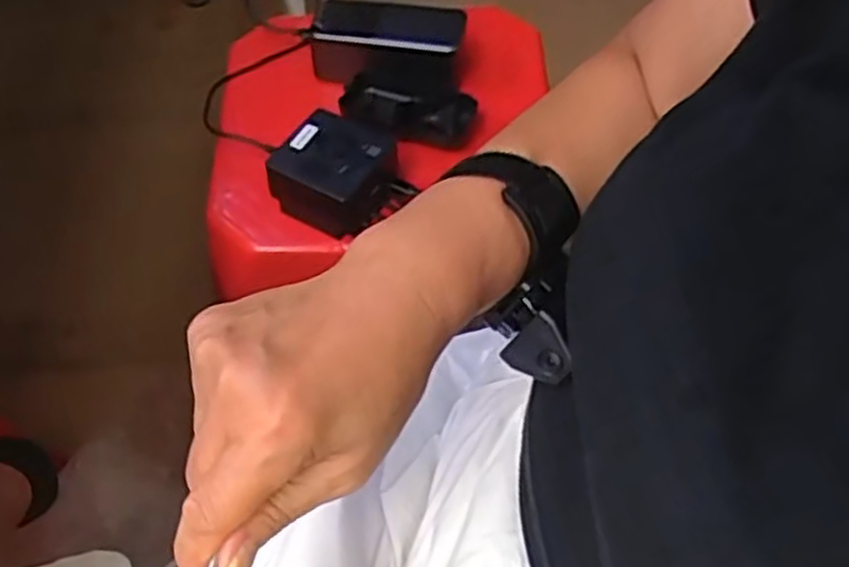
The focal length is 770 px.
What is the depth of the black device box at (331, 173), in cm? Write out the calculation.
Edge pixels: (277, 148), (387, 200)
Physical size ≈ 9.3 cm
Size in pixels = √((387 − 277)² + (200 − 148)²) = 122 px
Distance from the camera = focal length × physical size ÷ size in pixels = 770 × 9.3 ÷ 122 = 58.7 cm
